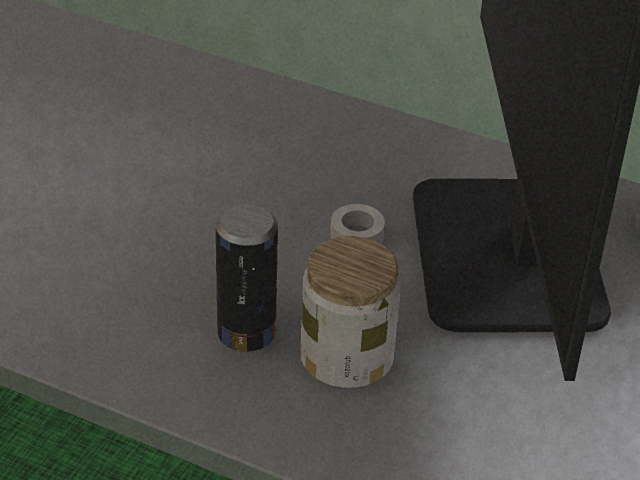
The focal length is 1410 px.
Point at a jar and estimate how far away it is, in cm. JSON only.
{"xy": [349, 311], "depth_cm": 116.6}
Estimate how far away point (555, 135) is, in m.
1.133
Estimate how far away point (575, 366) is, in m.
1.090
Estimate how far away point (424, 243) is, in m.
1.366
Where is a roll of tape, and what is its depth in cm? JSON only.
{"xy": [358, 218], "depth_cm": 139.3}
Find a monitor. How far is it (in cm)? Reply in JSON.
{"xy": [560, 171], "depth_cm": 111.5}
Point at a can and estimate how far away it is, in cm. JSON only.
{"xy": [246, 277], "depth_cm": 119.5}
